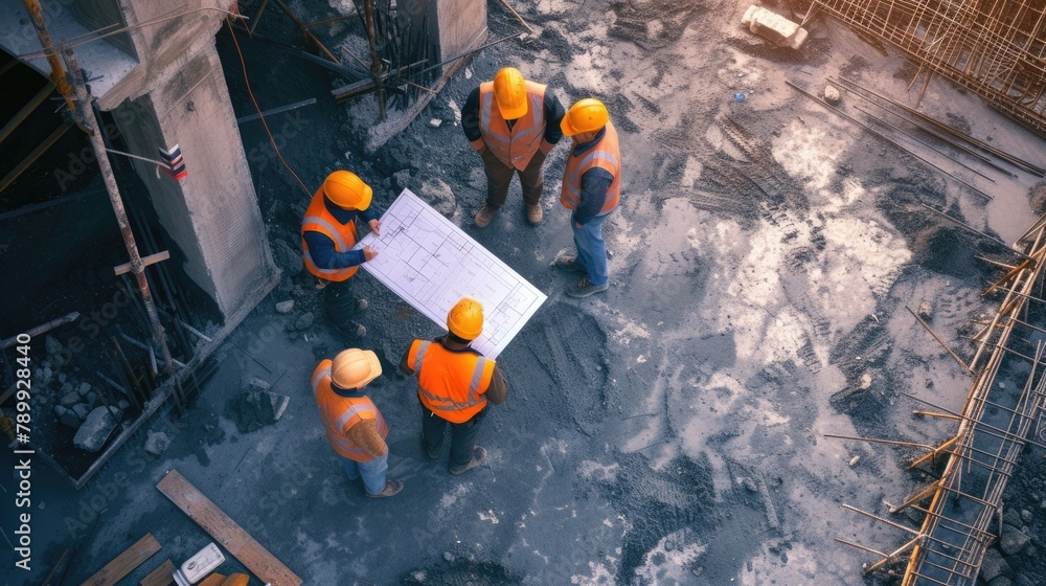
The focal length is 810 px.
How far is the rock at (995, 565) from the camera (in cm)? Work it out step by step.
Edges: (979, 577), (1005, 560)
Actual size ~ 28.8 cm
Size in the image = sqrt((1005 - 979)**2 + (577 - 560)**2) = 31 px
Depth = focal length * actual size / size in the image = 810 * 28.8 / 31 = 752.5 cm
